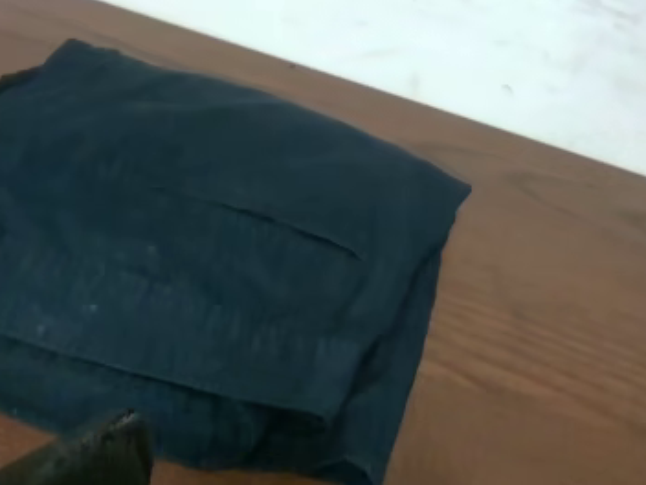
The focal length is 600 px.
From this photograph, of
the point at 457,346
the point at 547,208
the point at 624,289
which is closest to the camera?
the point at 457,346

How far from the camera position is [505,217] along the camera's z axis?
44.2cm

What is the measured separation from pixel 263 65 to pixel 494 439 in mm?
417

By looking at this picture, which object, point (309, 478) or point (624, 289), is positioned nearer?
point (309, 478)

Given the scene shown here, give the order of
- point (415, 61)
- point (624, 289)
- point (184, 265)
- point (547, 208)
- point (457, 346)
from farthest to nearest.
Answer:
point (415, 61) > point (547, 208) > point (624, 289) > point (457, 346) > point (184, 265)

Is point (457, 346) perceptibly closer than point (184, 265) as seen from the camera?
No

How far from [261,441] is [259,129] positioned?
0.192 metres

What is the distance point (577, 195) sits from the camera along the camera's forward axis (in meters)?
0.494

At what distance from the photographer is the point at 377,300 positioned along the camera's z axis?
0.302 m

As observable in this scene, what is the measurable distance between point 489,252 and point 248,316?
0.643 ft

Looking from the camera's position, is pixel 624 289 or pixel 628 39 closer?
pixel 624 289

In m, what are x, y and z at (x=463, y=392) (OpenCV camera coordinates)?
(0.073, 0.078, 0.303)

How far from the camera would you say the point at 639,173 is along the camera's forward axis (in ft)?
1.813

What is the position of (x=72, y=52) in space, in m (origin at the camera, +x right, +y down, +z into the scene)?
(-0.159, -0.123, 0.414)

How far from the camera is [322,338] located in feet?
0.904

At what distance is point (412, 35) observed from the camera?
21.42 inches

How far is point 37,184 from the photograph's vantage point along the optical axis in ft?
0.983

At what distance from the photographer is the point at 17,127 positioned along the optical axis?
0.324 meters

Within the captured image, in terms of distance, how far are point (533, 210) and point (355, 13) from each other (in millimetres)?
248

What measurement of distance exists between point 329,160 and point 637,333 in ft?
0.748

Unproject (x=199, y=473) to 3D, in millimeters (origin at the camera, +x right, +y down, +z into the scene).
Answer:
(-48, 91, 251)

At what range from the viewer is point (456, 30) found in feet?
1.739

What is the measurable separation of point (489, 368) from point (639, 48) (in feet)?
1.162
